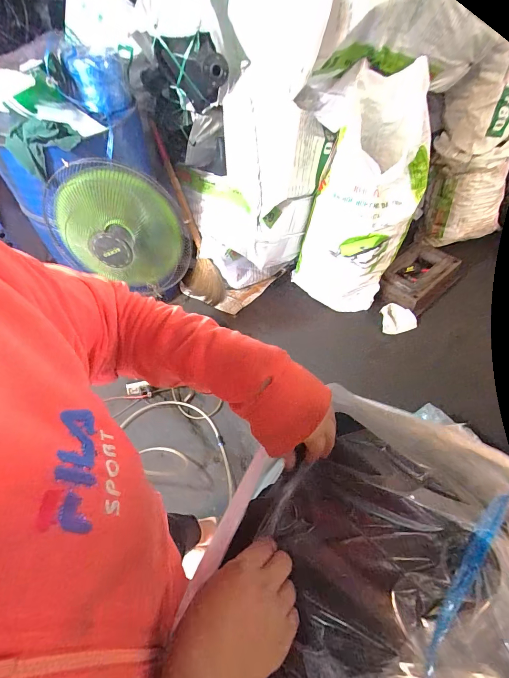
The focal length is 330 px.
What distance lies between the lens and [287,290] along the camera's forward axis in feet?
6.119

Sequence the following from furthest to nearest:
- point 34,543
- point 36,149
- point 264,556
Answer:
1. point 36,149
2. point 264,556
3. point 34,543

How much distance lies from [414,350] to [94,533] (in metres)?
1.623

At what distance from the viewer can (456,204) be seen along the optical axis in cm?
189.4

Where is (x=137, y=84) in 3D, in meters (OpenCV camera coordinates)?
(-0.501, -1.085, 1.392)

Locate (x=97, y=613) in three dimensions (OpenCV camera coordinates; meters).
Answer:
(-0.083, 0.146, 0.173)

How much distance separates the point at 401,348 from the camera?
62.65 inches

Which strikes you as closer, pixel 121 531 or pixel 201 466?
pixel 121 531

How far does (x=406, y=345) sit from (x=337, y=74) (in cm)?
116.1

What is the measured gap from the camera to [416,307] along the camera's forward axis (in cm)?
163.7

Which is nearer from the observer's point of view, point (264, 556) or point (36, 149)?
point (264, 556)

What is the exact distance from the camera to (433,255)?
191.0 centimetres

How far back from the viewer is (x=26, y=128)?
3.516ft

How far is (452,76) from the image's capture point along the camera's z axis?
1433 mm

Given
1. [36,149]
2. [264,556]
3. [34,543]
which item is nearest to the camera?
[34,543]

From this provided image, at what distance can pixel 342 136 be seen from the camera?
1330mm

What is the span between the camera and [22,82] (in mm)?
1108

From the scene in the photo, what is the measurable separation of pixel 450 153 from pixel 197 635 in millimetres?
2252

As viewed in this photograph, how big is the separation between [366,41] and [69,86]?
1087mm

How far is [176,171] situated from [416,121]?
3.564 feet

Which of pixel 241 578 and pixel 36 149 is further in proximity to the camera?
pixel 36 149

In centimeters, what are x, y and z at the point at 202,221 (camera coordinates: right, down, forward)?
(-27.3, -62.3, 172.5)

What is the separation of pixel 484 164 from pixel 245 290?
1468mm
